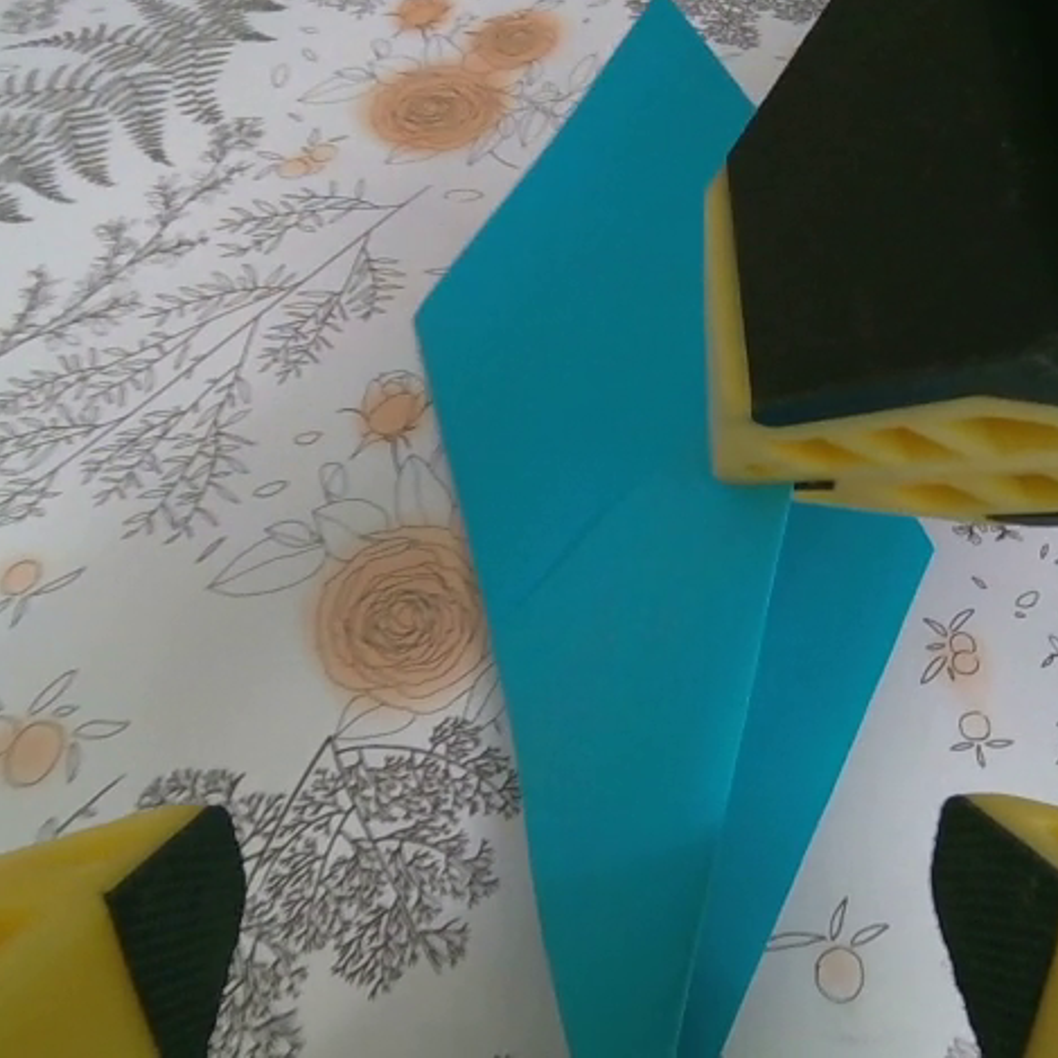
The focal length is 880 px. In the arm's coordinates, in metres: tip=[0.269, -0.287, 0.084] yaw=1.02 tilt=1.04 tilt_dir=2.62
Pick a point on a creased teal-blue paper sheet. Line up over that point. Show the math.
Creased teal-blue paper sheet: at (641, 765)
Going straight down, the gripper lands at: (602, 925)
Gap right in the picture ≈ 0.007 m
Gap up in the picture ≈ 0.022 m
Picture right, in the arm's axes = (cos(yaw), sin(yaw)) = (cos(1.02), sin(1.02)) = (0.523, 0.852)
Picture up, in the arm's axes = (-sin(yaw), cos(yaw)) = (-0.852, 0.523)
Move = gap right × picture right + gap up × picture up = 0.007 × (0.523, 0.852) + 0.022 × (-0.852, 0.523) = (-0.015, 0.017) m
New position = tip + move = (0.269, -0.287) + (-0.015, 0.017) = (0.254, -0.270) m
Distance to move = √((-0.015)² + 0.017²) = 0.023 m
Lined up already (within 0.02 m)? 0.023 ≥ 0.02, so no
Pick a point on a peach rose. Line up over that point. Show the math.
Peach rose: at (402, 639)
Going straight down, the gripper lands at: (602, 925)
Gap right in the picture ≈ -0.040 m
Gap up in the picture ≈ 0.057 m
Picture right, in the arm's axes = (cos(yaw), sin(yaw)) = (cos(1.02), sin(1.02)) = (0.523, 0.852)
Picture up, in the arm's axes = (-sin(yaw), cos(yaw)) = (-0.852, 0.523)
Move = gap right × picture right + gap up × picture up = -0.040 × (0.523, 0.852) + 0.057 × (-0.852, 0.523) = (-0.069, -0.004) m
New position = tip + move = (0.269, -0.287) + (-0.069, -0.004) = (0.200, -0.291) m
Distance to move = √((-0.069)² + (-0.004)²) = 0.069 m
Lined up already (within 0.02 m)? 0.069 ≥ 0.02, so no
